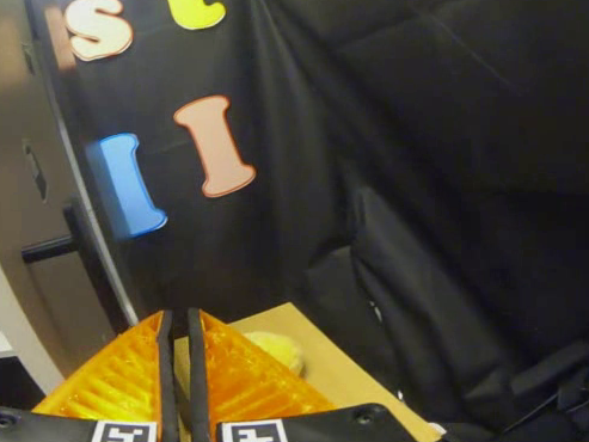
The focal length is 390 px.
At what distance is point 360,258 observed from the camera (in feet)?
3.93

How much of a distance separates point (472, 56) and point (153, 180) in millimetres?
864

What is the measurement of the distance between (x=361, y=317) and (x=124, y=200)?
0.85m

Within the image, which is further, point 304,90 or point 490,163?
point 304,90

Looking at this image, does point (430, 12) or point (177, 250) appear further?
point (177, 250)

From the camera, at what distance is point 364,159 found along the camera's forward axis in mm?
1049

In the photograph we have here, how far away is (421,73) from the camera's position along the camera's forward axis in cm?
69.1

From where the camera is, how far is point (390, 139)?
2.989 feet

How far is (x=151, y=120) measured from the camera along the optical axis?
3.211 feet

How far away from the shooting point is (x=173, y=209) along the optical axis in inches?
41.07

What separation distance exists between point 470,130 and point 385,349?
893 mm

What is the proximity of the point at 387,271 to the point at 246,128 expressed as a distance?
647mm

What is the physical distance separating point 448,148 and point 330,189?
50.6 cm

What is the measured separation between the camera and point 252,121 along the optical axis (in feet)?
3.71

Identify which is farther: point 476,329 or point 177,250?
point 177,250

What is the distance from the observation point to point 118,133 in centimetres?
93.5

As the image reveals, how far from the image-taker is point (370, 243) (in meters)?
1.14

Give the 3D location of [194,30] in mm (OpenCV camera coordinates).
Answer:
(-282, -664, 1009)

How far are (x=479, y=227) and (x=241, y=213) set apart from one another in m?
0.69

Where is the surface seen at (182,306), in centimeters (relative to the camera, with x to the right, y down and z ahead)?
(-31.9, 30.0, 109.4)

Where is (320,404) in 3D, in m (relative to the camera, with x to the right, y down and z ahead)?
(0.010, 0.053, 0.087)
